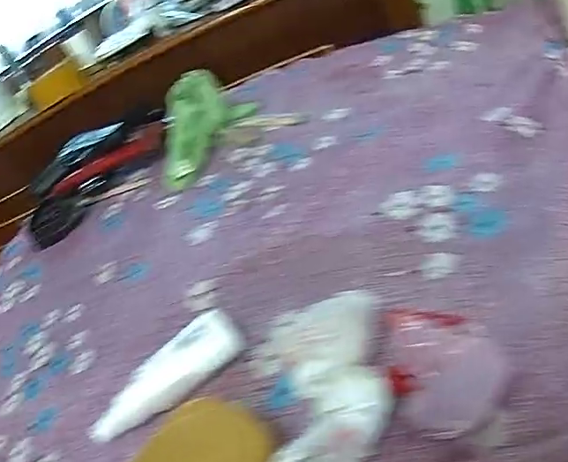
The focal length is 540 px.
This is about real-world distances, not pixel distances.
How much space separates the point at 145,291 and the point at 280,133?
0.22 m

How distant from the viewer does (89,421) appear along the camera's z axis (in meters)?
0.32

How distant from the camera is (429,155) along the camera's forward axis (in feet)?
1.31

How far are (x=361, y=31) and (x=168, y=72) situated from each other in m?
0.30

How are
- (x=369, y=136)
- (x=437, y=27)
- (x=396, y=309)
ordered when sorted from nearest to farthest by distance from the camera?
(x=396, y=309)
(x=369, y=136)
(x=437, y=27)

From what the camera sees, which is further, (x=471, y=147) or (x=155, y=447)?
(x=471, y=147)

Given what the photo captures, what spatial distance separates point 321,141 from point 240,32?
1.280 ft

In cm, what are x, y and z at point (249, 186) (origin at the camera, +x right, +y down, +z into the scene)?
(-3.0, -3.9, 47.2)

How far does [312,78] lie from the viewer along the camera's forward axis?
63.2 cm

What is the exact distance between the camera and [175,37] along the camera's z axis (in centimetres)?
80.2

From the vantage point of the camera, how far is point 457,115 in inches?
17.17

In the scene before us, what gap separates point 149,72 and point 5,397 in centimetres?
59.1

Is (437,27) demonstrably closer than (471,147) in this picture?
No

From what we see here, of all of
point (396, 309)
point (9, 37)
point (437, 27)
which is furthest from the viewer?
point (9, 37)

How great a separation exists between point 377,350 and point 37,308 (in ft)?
1.19

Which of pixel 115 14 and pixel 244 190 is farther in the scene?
pixel 115 14

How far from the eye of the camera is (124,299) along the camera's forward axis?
0.41 m

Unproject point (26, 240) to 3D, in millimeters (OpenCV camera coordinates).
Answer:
(-307, -1, 604)

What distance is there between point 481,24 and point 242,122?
1.016 ft

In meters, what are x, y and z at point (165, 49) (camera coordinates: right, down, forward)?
(-0.177, -0.292, 0.804)

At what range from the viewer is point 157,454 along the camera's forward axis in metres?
0.23

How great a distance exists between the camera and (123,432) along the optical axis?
295 millimetres

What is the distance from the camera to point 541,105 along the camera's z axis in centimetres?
39.9
